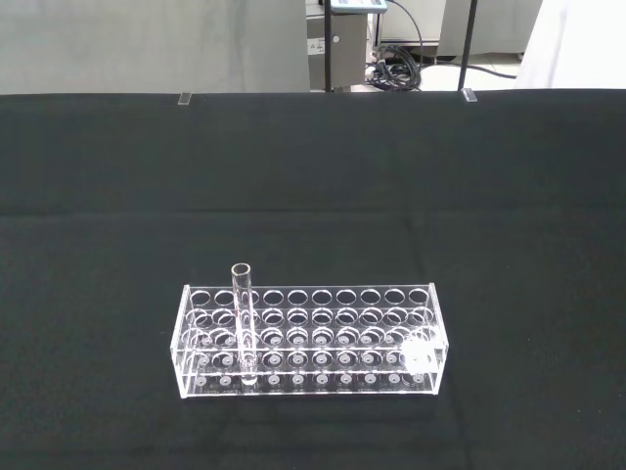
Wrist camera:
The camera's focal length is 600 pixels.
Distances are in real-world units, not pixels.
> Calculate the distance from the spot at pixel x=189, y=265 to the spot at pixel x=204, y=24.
927 millimetres.
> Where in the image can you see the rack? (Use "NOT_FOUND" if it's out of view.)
x=311, y=339
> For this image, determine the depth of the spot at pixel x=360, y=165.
886 millimetres.
